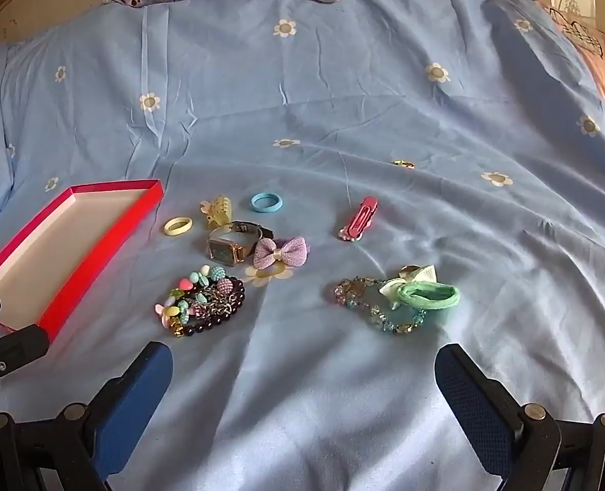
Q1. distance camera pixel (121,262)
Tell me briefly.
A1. Looks like 32.4 cm.

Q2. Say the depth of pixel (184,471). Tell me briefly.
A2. Somewhere near 12.4 cm.

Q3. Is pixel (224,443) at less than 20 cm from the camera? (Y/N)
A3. Y

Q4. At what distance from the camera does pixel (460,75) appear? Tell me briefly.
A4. 57.0 cm, roughly.

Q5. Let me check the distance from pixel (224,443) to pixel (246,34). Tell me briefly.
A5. 72.2 cm or so.

